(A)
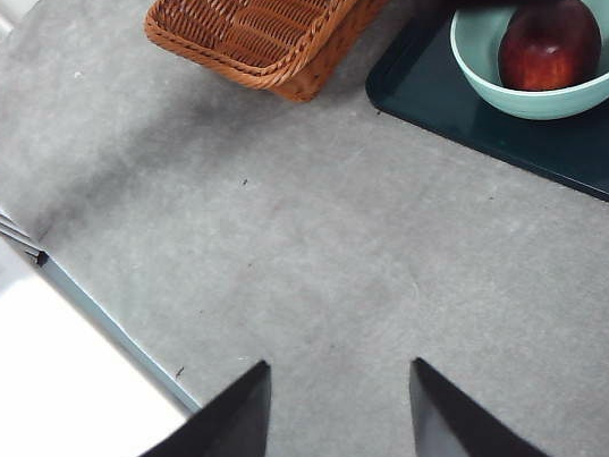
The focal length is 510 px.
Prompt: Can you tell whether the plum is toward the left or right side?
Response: right

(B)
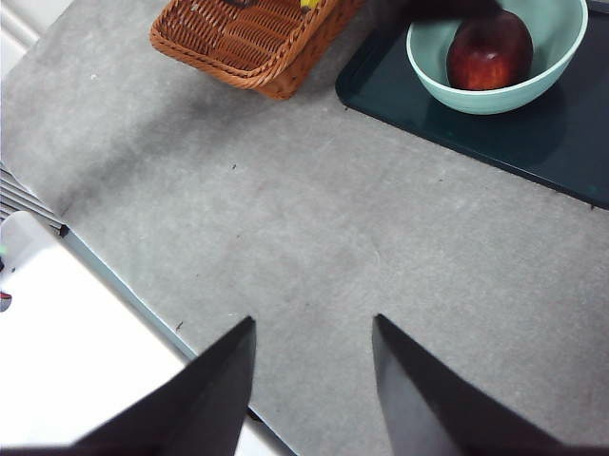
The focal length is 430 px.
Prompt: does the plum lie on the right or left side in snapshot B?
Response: right

